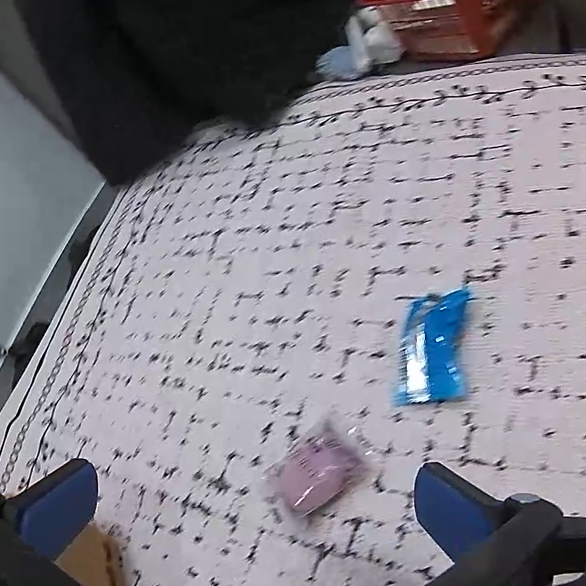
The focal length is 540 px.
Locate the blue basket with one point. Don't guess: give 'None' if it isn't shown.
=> None
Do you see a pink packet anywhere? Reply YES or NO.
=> YES
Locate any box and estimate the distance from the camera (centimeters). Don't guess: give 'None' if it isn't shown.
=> (93, 558), 31.7 centimetres
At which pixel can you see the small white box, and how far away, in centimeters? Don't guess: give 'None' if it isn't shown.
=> None
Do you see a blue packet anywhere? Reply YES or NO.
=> YES
